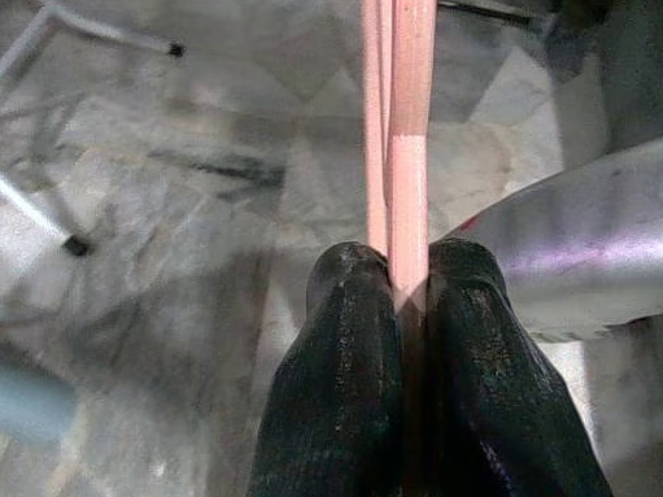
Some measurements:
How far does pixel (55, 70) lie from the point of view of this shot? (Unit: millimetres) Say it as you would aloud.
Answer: One thousand nineteen millimetres.
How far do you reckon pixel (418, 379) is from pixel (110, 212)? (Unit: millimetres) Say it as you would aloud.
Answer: Nine hundred five millimetres.
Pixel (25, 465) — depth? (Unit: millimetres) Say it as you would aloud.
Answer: Seven hundred two millimetres.
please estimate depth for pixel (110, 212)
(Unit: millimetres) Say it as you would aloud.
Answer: Eight hundred ninety-three millimetres.
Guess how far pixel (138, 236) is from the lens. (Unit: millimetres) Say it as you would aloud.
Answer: Eight hundred seventy-seven millimetres.
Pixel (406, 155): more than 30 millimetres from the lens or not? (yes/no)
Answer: Yes.
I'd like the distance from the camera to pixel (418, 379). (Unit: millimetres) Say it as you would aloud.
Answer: Seventy-five millimetres.
